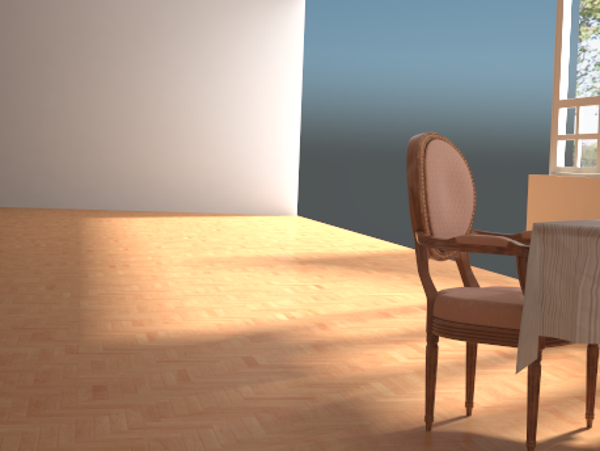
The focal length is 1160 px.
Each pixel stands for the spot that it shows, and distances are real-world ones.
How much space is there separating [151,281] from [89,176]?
10.00 m

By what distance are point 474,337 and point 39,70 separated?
48.3 feet

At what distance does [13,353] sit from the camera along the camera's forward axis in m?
4.82

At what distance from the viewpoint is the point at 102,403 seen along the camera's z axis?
3899mm

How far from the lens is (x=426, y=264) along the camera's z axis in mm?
3588

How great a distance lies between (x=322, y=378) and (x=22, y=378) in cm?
109

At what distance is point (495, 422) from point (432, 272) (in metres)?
5.38

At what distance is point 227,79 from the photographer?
1772cm

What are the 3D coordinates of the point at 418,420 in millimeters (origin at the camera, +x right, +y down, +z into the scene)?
(384, 628, 3746)

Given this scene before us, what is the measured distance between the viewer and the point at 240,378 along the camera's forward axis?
4399mm

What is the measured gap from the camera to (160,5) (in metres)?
17.5

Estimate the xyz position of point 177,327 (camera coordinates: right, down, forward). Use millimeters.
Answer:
(-584, 488, 5683)

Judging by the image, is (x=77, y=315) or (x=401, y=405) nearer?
(x=401, y=405)

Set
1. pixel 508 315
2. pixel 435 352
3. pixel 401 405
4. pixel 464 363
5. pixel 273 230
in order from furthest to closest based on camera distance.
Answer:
pixel 273 230 > pixel 464 363 > pixel 401 405 > pixel 435 352 > pixel 508 315

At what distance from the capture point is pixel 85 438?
3.41 m

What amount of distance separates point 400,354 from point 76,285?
2.95 meters

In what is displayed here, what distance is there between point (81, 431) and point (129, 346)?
157cm

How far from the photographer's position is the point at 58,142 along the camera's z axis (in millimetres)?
17340

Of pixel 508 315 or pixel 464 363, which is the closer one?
pixel 508 315

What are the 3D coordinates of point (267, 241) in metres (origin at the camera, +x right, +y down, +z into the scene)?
(-0.32, 0.17, 11.89)

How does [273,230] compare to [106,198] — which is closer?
[273,230]

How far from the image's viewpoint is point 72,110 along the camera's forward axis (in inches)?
683

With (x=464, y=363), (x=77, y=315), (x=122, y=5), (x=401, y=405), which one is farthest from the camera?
(x=122, y=5)
